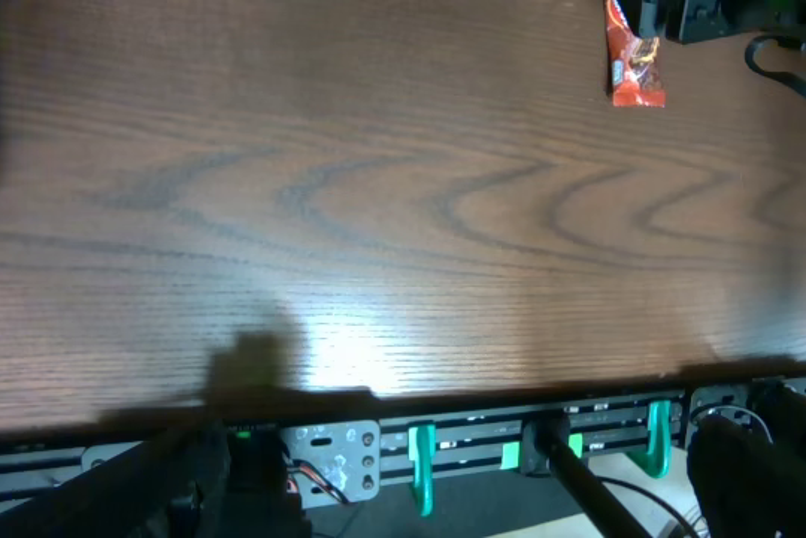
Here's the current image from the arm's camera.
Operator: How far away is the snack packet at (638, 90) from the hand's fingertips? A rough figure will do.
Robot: It's 0.40m.
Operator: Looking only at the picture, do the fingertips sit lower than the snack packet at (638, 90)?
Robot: Yes.
